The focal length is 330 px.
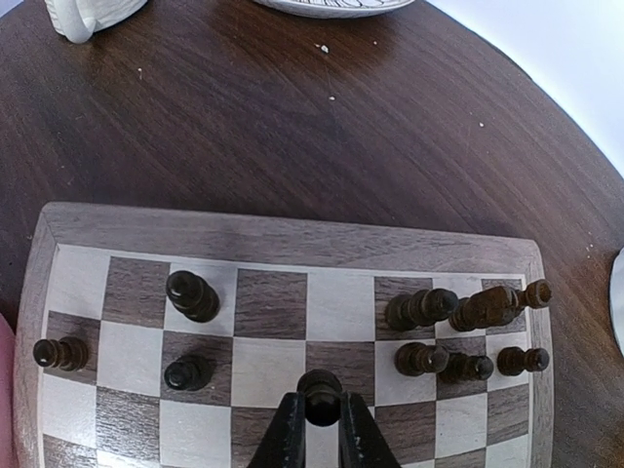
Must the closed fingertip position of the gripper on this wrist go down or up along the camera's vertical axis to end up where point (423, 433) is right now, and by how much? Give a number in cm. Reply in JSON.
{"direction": "down", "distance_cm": 3.8}

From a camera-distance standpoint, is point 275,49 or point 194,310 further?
point 275,49

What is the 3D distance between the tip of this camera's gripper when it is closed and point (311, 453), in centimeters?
4.7

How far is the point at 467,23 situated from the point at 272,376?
38.9 centimetres

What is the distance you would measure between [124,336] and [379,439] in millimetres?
112

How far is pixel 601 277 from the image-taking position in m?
0.208

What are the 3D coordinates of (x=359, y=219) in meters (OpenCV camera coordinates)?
(0.024, -0.007, 0.186)

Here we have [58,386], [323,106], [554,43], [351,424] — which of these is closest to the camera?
[351,424]

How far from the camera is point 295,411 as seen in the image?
0.080m

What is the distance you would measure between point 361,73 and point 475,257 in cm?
15.7

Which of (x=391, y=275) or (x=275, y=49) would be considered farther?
(x=275, y=49)

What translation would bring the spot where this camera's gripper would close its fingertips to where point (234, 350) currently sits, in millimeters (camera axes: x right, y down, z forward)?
(-36, -5, 36)

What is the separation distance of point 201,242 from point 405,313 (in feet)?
0.306

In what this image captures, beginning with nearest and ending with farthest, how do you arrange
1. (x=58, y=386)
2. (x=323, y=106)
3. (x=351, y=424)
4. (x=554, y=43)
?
(x=351, y=424) → (x=58, y=386) → (x=323, y=106) → (x=554, y=43)

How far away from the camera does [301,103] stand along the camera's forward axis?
0.209 metres

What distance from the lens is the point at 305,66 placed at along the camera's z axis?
222mm

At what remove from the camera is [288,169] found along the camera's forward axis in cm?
19.0

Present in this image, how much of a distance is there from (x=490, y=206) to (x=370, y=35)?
174mm

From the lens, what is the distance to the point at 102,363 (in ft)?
0.378

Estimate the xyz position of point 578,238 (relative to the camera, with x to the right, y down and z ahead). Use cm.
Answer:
(21.8, 0.6, 21.6)

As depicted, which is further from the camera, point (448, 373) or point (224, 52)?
point (224, 52)

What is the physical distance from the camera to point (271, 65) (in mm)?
218

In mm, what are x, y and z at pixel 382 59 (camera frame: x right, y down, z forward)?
(53, -138, 240)

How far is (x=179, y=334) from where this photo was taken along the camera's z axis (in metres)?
0.127

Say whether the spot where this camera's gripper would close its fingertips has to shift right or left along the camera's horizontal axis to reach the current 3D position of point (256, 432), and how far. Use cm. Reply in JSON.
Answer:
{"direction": "left", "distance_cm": 2.6}

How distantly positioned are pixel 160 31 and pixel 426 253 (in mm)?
259

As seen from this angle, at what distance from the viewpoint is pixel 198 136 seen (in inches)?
7.39
